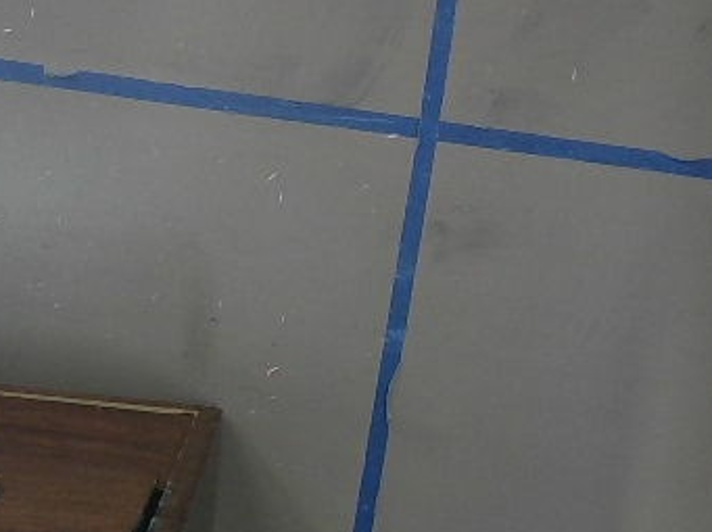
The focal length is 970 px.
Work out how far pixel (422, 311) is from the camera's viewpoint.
The range from the camera to pixel (422, 311) is 48.9 cm.
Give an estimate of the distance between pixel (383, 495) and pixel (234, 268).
The estimated distance from pixel (234, 268) to pixel (383, 495) is 14.0 cm.
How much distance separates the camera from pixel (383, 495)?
The depth at pixel (383, 495) is 50.0 cm.
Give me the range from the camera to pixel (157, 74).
Pixel (157, 74) is at a depth of 46.9 cm.
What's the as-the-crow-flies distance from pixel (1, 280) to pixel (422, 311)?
Straight-line distance, pixel (1, 280) to pixel (422, 311): 21.2 cm.
